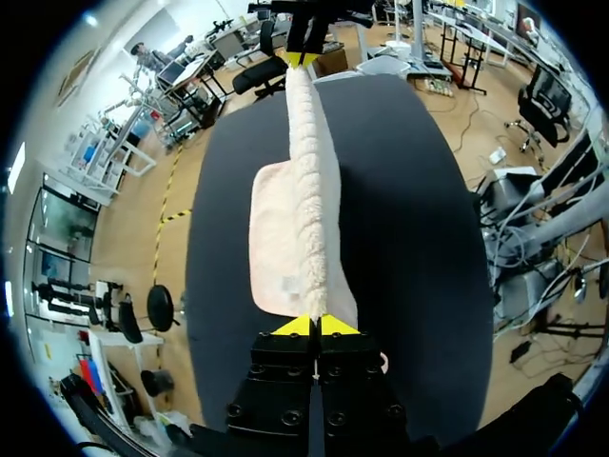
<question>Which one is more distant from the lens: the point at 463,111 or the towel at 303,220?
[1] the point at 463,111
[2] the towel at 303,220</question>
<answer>1</answer>
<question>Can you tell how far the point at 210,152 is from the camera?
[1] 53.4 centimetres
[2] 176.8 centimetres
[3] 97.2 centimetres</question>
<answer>1</answer>
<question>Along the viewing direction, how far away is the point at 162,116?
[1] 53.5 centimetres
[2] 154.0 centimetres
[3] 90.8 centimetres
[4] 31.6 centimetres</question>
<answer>2</answer>
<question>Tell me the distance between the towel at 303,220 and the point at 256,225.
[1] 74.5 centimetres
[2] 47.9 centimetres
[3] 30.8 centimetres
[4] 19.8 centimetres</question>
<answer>3</answer>
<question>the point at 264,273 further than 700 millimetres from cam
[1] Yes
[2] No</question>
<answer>2</answer>
